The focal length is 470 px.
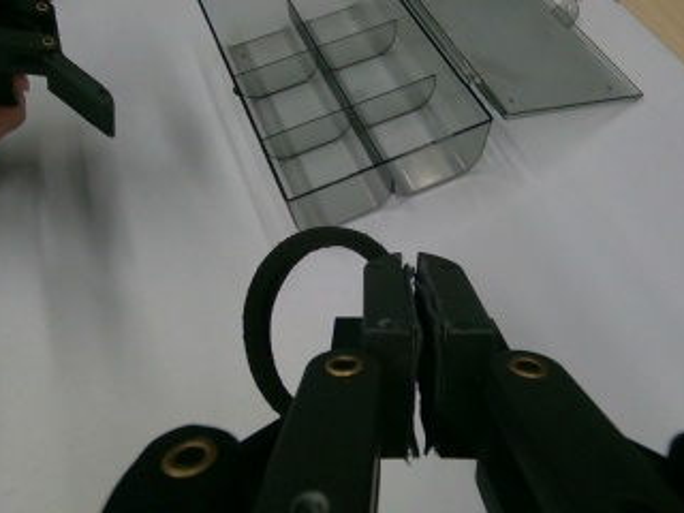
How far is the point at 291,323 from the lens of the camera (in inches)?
10.32

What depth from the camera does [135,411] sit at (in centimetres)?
25.0

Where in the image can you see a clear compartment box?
(358, 101)

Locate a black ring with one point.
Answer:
(274, 315)

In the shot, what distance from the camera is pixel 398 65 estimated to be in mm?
338

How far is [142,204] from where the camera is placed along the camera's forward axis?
309 mm

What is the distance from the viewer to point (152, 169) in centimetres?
32.1

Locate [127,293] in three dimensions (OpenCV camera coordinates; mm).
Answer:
(-127, 22, 281)

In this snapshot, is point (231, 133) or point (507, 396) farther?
point (231, 133)

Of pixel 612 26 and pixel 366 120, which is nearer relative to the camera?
pixel 366 120

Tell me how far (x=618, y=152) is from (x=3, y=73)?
1.162 ft

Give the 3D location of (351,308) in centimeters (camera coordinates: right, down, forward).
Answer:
(0.6, 2.9, 26.2)

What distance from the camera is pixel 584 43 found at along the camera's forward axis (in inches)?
13.08

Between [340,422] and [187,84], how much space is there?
351 mm

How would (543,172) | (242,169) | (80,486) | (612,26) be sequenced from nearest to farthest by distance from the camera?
(80,486) → (543,172) → (242,169) → (612,26)

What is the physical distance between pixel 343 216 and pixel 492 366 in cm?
21.7

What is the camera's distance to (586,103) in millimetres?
307

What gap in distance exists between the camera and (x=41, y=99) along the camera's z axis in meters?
0.360

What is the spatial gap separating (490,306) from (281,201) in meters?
0.143
